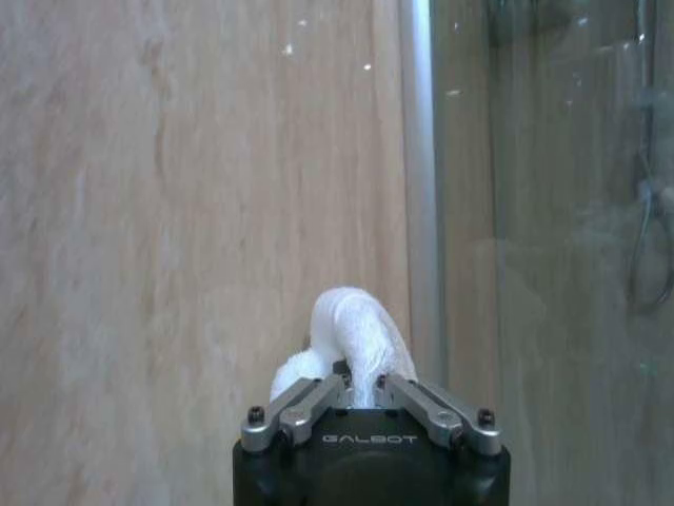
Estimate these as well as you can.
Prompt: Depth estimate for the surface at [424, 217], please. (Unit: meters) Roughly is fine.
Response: Approx. 0.38 m

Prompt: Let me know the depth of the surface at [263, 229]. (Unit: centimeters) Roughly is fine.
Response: Approx. 24 cm

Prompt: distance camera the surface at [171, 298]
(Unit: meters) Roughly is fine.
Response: Approx. 0.18 m

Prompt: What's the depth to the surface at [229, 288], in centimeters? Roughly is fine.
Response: Approx. 21 cm

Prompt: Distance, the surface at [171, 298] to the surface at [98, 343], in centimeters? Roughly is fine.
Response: Approx. 4 cm

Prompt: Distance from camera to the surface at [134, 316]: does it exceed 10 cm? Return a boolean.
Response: True

